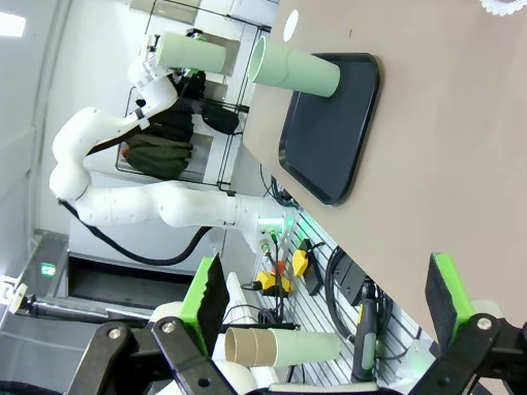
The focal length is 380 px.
From this photo, how wide is the mint cup near [277, 64] in m?
Answer: 0.071 metres
what depth is the black tray near [322, 135] at
Answer in m.
Answer: 0.720 metres
Give me a length estimate for the mint cup near [277, 64]. Answer in m.
Answer: 0.171 metres
